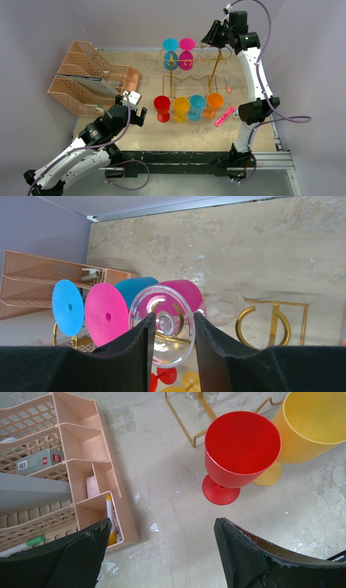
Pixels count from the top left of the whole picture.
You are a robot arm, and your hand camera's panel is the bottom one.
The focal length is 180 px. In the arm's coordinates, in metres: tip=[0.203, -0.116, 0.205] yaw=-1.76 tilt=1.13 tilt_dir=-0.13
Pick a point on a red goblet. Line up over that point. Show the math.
Red goblet: pixel (240, 453)
Spot straight below the gripper: (182, 534)
Gap right in the image: about 0.095 m
Gap up in the image: about 0.113 m
Image right, in the arm's axes = (cos(yaw), sin(yaw)) = (cos(-1.76), sin(-1.76)) = (-0.188, -0.982)
Image up, in the arm's axes = (-sin(yaw), cos(yaw)) = (0.982, -0.188)
Move = gap right * image right + gap up * image up = 0.095 * (-0.188, -0.982) + 0.113 * (0.982, -0.188) = (0.093, -0.115) m
New position = tip + move = (0.203, -0.116) + (0.093, -0.115) = (0.296, -0.231) m
Distance to move = sqrt(0.093^2 + (-0.115)^2) = 0.148 m
Lined up to begin with (within 0.02 m)? 0.148 >= 0.02, so no
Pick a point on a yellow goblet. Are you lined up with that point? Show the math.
Yellow goblet: pixel (314, 428)
Spot straight below the gripper: (182, 534)
Gap right in the image: about 0.198 m
Gap up in the image: about 0.141 m
Image right, in the arm's axes = (cos(yaw), sin(yaw)) = (cos(-1.76), sin(-1.76)) = (-0.188, -0.982)
Image up, in the arm's axes = (-sin(yaw), cos(yaw)) = (0.982, -0.188)
Move = gap right * image right + gap up * image up = 0.198 * (-0.188, -0.982) + 0.141 * (0.982, -0.188) = (0.101, -0.221) m
New position = tip + move = (0.203, -0.116) + (0.101, -0.221) = (0.304, -0.337) m
Distance to move = sqrt(0.101^2 + (-0.221)^2) = 0.243 m
Lined up (within 0.02 m)? 0.243 >= 0.02, so no
